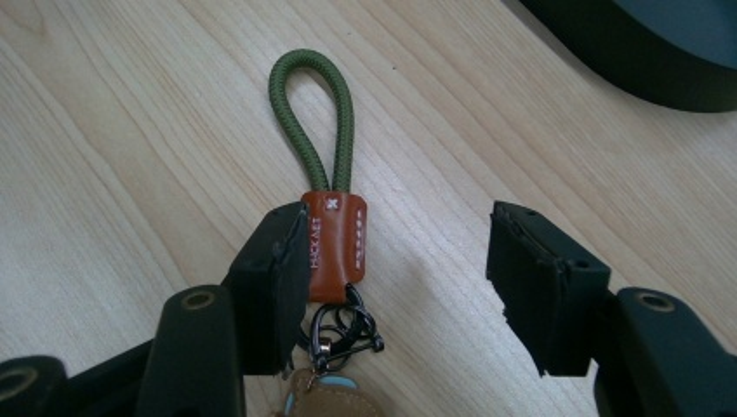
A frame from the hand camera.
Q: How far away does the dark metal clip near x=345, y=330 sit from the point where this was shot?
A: I'd say 13.5 centimetres.
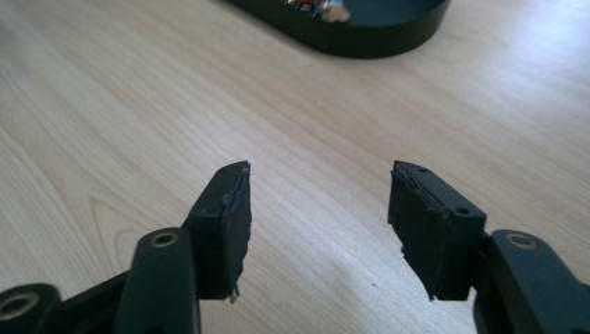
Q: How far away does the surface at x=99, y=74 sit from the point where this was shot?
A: I'd say 23.2 centimetres.
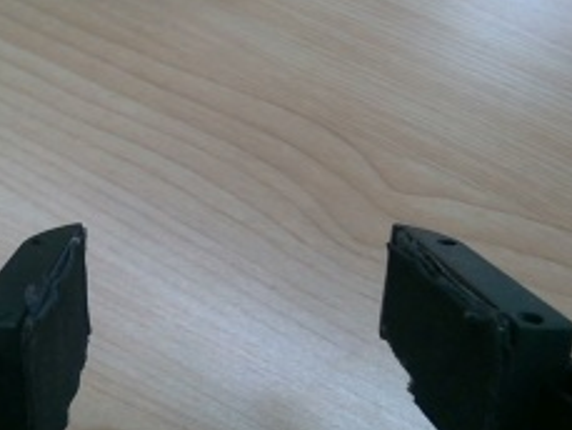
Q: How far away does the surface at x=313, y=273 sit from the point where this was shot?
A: I'd say 17.5 centimetres.
